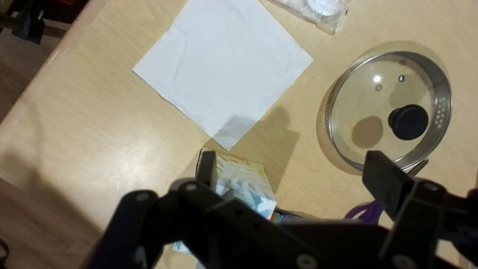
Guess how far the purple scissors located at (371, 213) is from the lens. 20.5 inches
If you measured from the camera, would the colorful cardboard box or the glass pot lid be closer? The colorful cardboard box
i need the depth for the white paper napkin 17.1 inches
